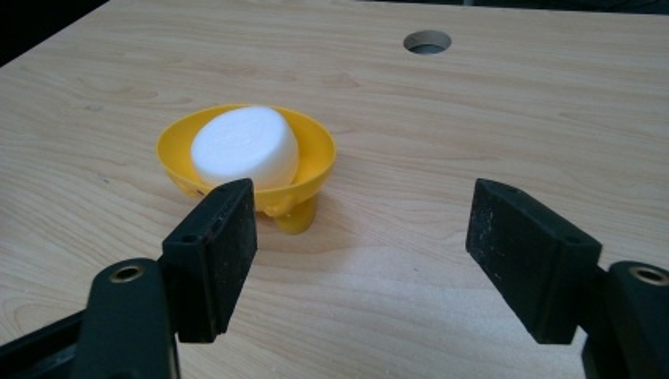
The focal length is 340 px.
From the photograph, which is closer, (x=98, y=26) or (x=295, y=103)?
(x=295, y=103)

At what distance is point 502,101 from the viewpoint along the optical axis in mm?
294

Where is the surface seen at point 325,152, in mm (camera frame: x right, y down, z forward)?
(-5, -23, 216)

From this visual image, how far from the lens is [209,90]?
0.365 m

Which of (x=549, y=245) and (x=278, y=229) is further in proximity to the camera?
(x=278, y=229)

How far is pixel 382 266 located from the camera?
215 millimetres

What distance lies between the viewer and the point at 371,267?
0.704 ft

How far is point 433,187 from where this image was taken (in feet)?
0.809

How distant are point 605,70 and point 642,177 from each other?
12.5 centimetres

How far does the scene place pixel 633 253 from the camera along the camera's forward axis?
0.653 feet

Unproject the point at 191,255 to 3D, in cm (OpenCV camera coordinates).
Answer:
(-2.8, 1.3, 6.8)

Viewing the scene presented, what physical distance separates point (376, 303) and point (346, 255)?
0.121ft

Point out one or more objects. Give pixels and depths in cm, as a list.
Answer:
- bowl (316, 149): 22.5 cm

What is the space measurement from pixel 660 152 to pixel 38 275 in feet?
1.483

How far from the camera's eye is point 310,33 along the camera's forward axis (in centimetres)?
41.1

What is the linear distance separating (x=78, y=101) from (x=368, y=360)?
1.370 ft

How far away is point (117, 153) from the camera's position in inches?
12.56

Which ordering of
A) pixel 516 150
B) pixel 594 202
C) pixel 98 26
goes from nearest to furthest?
pixel 594 202, pixel 516 150, pixel 98 26
